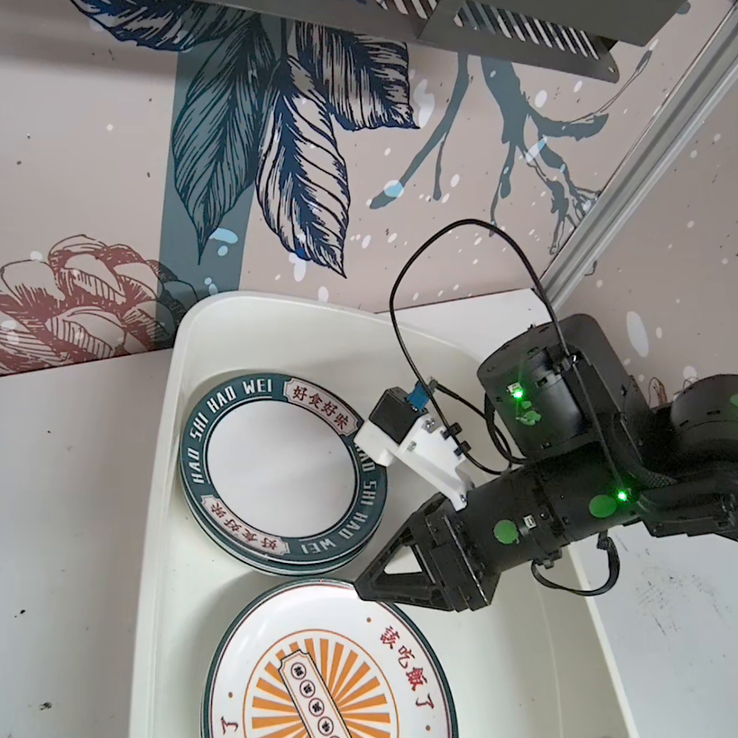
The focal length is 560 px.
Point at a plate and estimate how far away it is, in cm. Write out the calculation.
Position in the image: (327, 694)
Endpoints: (203, 736), (456, 736)
Size in pixels = 456 - 203 = 253 px
Actual size: about 18.1 cm
Depth = focal length * actual size / size in pixels = 560 * 18.1 / 253 = 40.1 cm
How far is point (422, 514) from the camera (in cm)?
38.4
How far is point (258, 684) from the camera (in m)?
0.39
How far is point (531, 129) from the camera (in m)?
0.62
